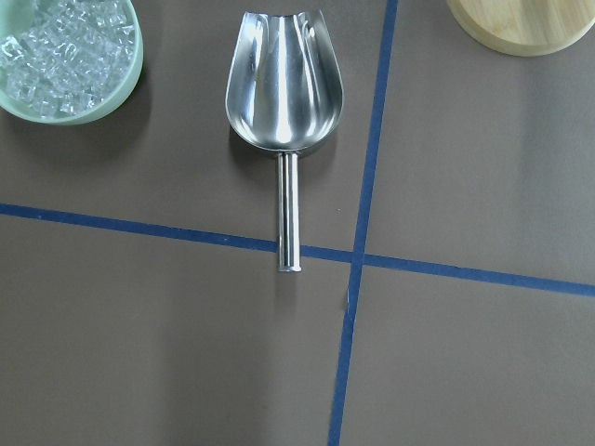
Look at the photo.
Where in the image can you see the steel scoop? (284, 103)
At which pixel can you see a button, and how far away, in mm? There isn't a button in this view.
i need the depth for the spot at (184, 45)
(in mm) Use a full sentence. In camera coordinates, the spot at (184, 45) has a depth of 396 mm.
